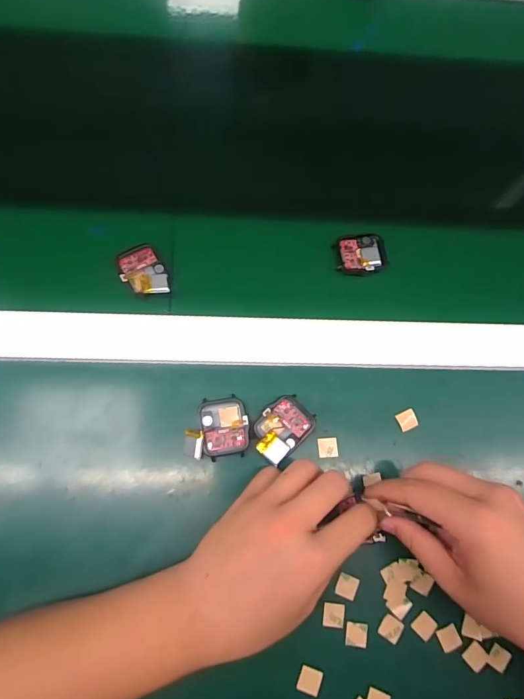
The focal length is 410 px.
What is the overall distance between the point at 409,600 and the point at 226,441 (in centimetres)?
18.4

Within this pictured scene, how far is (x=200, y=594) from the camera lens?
0.768ft

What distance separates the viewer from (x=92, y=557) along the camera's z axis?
0.956 feet

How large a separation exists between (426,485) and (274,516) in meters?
0.101

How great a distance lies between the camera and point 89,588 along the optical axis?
0.287m

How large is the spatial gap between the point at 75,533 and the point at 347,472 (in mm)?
213

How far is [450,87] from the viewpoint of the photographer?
0.614 meters

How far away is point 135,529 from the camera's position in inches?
11.78

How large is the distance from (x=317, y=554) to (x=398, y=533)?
79mm

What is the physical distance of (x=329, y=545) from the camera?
239 millimetres

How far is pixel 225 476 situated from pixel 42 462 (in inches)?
5.63

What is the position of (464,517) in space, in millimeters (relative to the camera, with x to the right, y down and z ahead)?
(120, 101, 235)

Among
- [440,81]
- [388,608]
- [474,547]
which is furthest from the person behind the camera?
[440,81]

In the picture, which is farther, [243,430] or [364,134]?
[364,134]

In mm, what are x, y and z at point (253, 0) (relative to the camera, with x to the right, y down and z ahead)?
(-11, -392, 483)

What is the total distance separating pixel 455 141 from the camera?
0.652m

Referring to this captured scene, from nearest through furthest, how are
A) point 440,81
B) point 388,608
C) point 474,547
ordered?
point 474,547, point 388,608, point 440,81

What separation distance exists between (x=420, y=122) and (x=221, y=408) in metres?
0.577

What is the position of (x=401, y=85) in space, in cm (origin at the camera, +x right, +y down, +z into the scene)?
(20.5, -38.7, 62.5)

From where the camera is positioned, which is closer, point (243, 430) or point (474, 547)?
point (474, 547)

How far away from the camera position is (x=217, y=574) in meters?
0.239

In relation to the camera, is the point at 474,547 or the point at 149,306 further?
the point at 149,306

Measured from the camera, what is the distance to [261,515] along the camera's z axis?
0.252m
